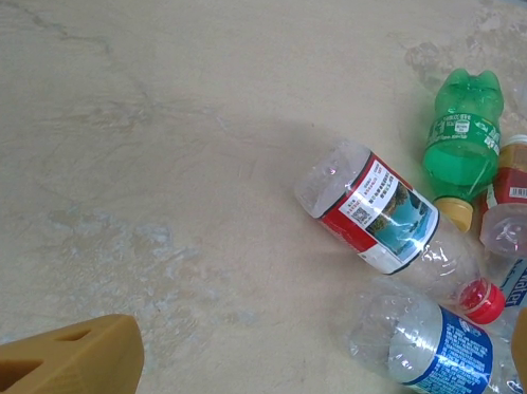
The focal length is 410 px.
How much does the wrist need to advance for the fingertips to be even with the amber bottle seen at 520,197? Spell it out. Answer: eight inches
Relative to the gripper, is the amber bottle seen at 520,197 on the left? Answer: no
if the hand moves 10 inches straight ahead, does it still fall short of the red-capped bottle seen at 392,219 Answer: no
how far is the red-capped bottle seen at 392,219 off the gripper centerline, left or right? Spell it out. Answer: right by two inches
